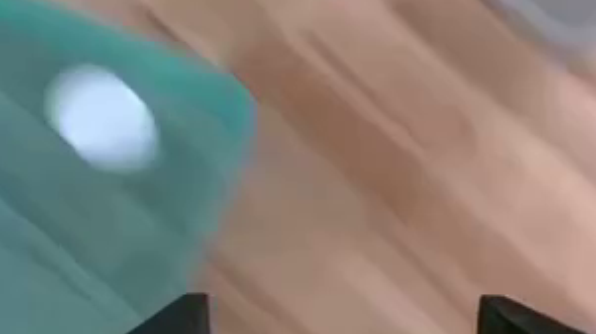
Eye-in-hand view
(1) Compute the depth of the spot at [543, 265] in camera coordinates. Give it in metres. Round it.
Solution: ~0.36 m.
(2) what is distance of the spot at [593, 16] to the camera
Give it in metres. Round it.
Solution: ~0.34 m.
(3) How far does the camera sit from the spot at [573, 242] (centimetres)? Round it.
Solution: ~37 cm.
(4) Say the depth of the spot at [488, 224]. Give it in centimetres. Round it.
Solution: ~36 cm.
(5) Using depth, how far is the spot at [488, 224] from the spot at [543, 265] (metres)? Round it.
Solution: ~0.04 m.
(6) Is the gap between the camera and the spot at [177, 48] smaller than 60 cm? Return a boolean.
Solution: True
